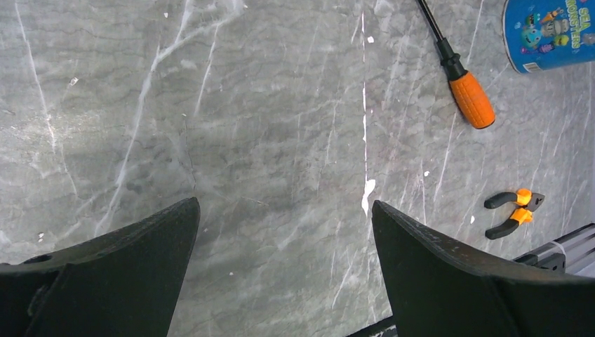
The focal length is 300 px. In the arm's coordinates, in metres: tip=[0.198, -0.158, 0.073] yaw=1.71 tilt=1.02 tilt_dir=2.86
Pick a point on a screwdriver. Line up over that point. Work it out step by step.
Screwdriver: pixel (471, 100)
Where the gripper would land: (235, 196)
Offset right in the image ≈ 0.245 m
Offset up in the image ≈ 0.092 m
Image right, in the arm's axes = (cos(yaw), sin(yaw)) = (cos(1.71), sin(1.71)) = (-0.139, 0.990)
Image up, in the arm's axes = (-sin(yaw), cos(yaw)) = (-0.990, -0.139)
Move = offset right · image right + offset up · image up = 0.245 · (-0.139, 0.990) + 0.092 · (-0.990, -0.139) = (-0.125, 0.230) m
Target = tip + move = (0.198, -0.158) + (-0.125, 0.230) = (0.073, 0.072) m
Length of the move = √((-0.125)² + 0.230²) = 0.262 m
Lined up already (within 0.02 m)? 0.262 ≥ 0.02, so no
